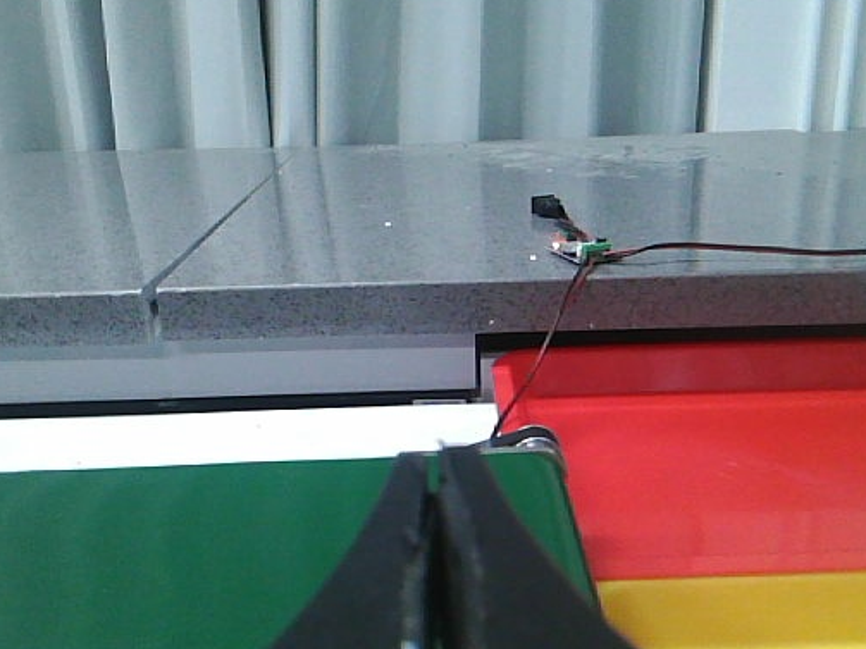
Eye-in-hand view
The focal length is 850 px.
Prompt: Q: lateral offset of the yellow plastic tray at (x=859, y=644) from the end effector's fingertips.
a) right: 182 mm
b) left: 182 mm
Response: a

Prompt: What depth would a depth sensor at the camera report for the yellow plastic tray at (x=859, y=644)?
a) 369 mm
b) 1387 mm
c) 2690 mm
d) 715 mm
Response: a

